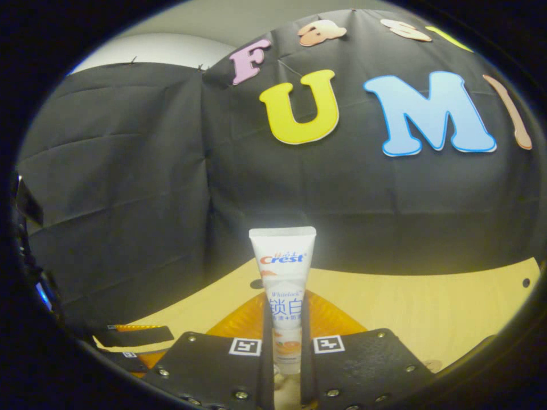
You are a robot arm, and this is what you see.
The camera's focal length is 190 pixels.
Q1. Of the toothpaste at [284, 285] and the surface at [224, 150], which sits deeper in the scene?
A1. surface at [224, 150]

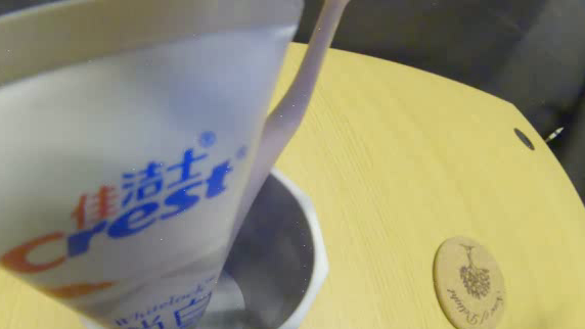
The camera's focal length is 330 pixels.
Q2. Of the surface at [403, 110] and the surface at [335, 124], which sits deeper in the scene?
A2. surface at [403, 110]

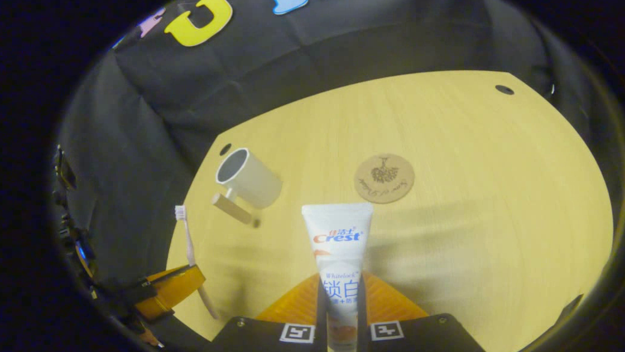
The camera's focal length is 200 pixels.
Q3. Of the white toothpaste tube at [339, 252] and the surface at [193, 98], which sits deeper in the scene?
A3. surface at [193, 98]

